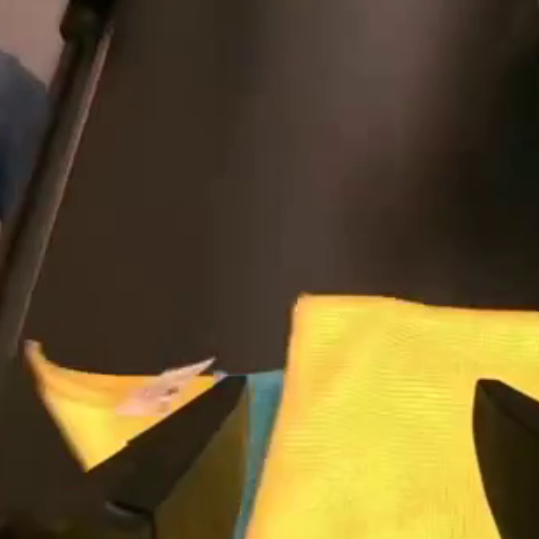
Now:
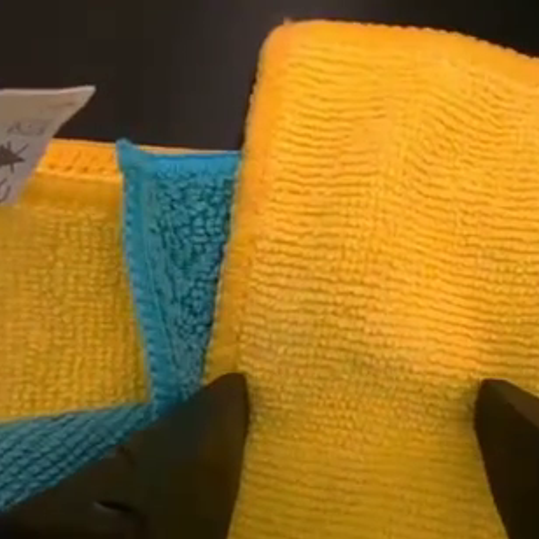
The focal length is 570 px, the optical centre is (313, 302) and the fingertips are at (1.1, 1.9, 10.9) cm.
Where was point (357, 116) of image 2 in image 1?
[342, 341]
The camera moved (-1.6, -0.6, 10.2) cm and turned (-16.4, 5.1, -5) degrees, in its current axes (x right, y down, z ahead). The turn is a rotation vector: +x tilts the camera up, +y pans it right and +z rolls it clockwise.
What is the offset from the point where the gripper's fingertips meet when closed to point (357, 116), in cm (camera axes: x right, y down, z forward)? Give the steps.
Match in image 1: (342, 341)
Lens distortion: small
Without the rotation = (342, 341) rotated by (16.4, -5.1, 5) degrees = (295, 176)
Disparity in x = 295 − 357 = -62 px
Pixels from centre = 295 − 313 = -18 px
Depth = (focal length × move right − pixels from centre × move ahead) / disparity = (570 × (-1.6) − (-18) × 10.2) / (-62) = (-912 − (-183.6)) / (-62) = -728.4 / (-62) = 11.7 cm
Right of the camera = (x − centre x) × depth / focal length = (357 − 313) × 11.7 / 570 = 0.9 cm
Down from the camera = (y − centre y) × depth / focal length = (116 − 302) × 11.7 / 570 = -3.8 cm
From the fingertips = (right, down, depth) − fingertips = (0.9, -3.8, 11.7) − (1.1, 1.9, 10.9) = (-0.2, -5.7, 0.8) cm
Between the fingers? no
